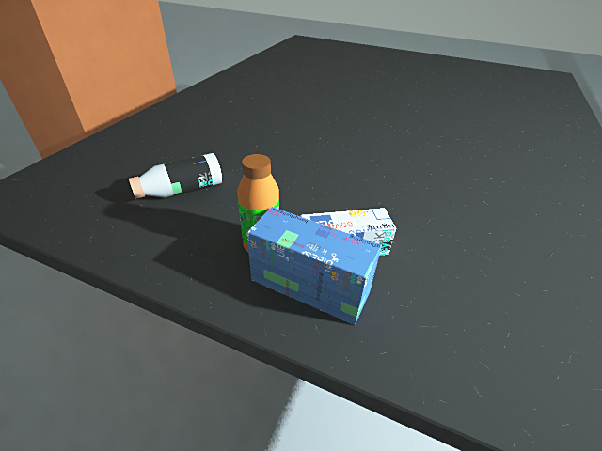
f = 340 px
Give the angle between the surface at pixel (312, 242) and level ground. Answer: 0 deg.
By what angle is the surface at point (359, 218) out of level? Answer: 0 deg.
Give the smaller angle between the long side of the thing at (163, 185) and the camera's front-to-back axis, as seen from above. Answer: 59 deg.
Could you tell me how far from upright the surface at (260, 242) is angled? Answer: 1 deg.
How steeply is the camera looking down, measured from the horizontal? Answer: 41 deg.
